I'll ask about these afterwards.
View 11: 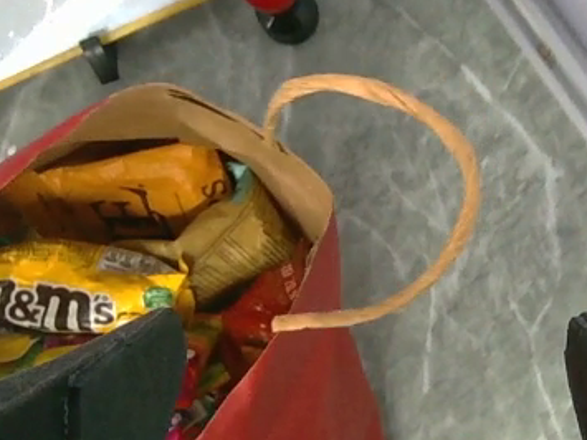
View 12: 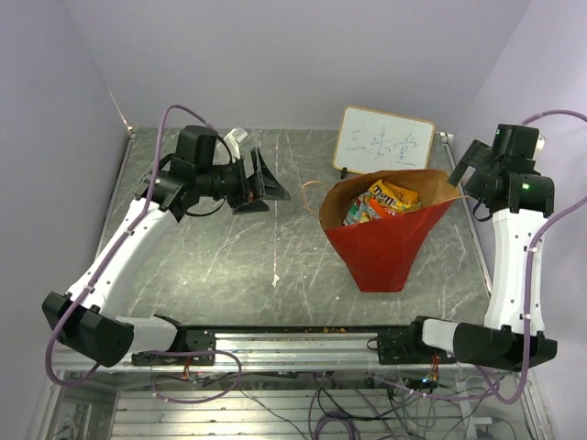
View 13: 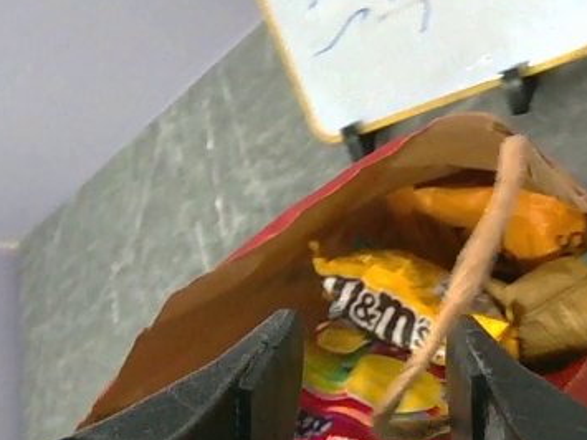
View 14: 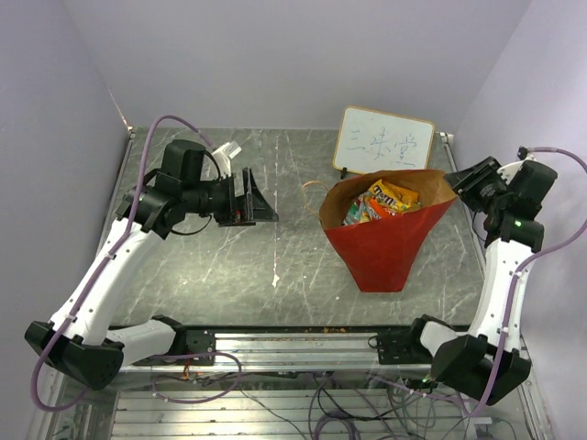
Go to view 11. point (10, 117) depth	510 millimeters
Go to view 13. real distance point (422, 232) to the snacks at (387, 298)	51 millimeters
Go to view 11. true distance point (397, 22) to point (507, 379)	260 millimeters
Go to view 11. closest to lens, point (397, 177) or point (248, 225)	point (248, 225)
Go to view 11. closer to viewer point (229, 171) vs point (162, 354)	point (162, 354)
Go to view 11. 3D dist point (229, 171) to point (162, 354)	229 millimeters
